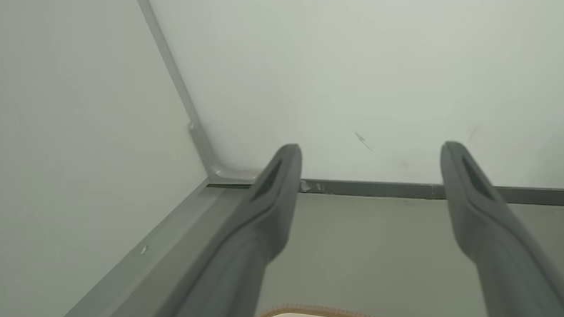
Find the distance between the spot at pixel [199, 143] and the camera. [millimeters] Reply in plain English. -> The photo places the spot at pixel [199, 143] at a depth of 1105 mm.
how far between the spot at pixel [541, 273] and the spot at pixel [63, 236]
[millimeters] Reply in plain English. -> The distance separating the spot at pixel [541, 273] and the spot at pixel [63, 236] is roughly 893 mm.
If I'm looking through this camera, how far away is the spot at pixel [556, 293]? [millimeters] Reply in plain English. -> In this image, the depth of the spot at pixel [556, 293] is roughly 54 mm.
Please determine whether the spot at pixel [145, 66] is closer to the camera than the spot at pixel [3, 3]. True or false? -> False
Looking at this photo, what's the depth of the spot at pixel [541, 273]? [millimeters] Reply in plain English. -> Relative to the camera, the spot at pixel [541, 273] sits at a depth of 58 mm.
Next, the distance between the spot at pixel [556, 293] and the spot at pixel [276, 57]. [millimeters] Reply in plain English. -> The vector from the spot at pixel [556, 293] to the spot at pixel [276, 57] has a length of 844 mm.
